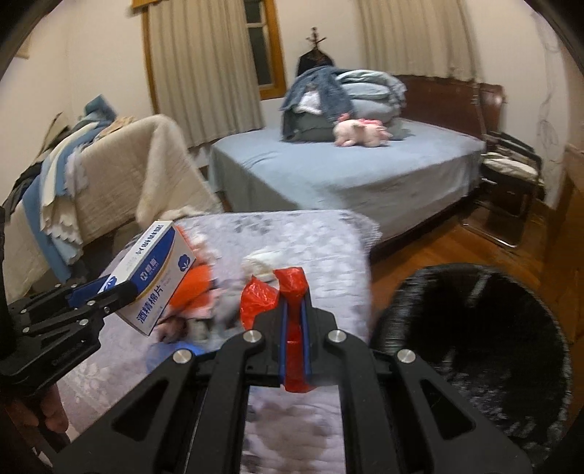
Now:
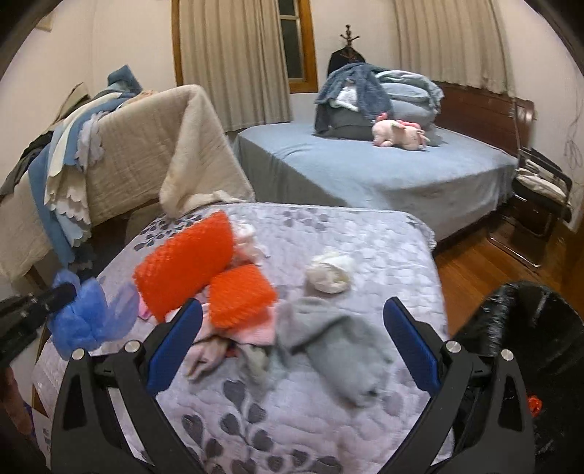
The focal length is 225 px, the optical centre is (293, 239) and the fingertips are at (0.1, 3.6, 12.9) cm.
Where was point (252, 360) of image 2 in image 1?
[195, 330]
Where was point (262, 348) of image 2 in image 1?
[203, 322]
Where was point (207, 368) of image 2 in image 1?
[169, 340]
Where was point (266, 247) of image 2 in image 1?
[218, 251]
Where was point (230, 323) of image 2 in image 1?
[182, 307]
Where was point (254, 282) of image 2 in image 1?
[198, 276]
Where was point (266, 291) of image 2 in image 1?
[208, 283]
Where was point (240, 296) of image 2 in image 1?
[186, 286]
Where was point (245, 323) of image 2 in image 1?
[192, 306]
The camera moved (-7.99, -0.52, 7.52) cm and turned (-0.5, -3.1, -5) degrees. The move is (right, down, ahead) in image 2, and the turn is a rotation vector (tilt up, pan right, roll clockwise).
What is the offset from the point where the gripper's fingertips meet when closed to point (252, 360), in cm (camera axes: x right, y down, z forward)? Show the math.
Match in image 1: (195, 330)
Lens distortion: too large to triangulate
Depth by eye ~ 16.5 cm
Right of the camera ~ -3.4 cm
Down from the camera ~ 10.1 cm
From the fingertips = (right, down, depth) - fingertips = (-3.4, 10.1, 16.5) - (0.1, 3.6, 12.9) = (-3.5, 6.5, 3.6) cm
Between the fingers? no
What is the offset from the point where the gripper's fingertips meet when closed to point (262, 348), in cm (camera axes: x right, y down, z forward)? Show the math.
Match in image 1: (203, 322)
Lens distortion: too large to triangulate
Depth by eye ~ 18.0 cm
Right of the camera ~ -2.7 cm
Down from the camera ~ 9.6 cm
From the fingertips = (right, down, depth) - fingertips = (-2.7, 9.6, 18.0) - (0.1, 3.6, 12.9) = (-2.8, 6.0, 5.1) cm
Between the fingers? no
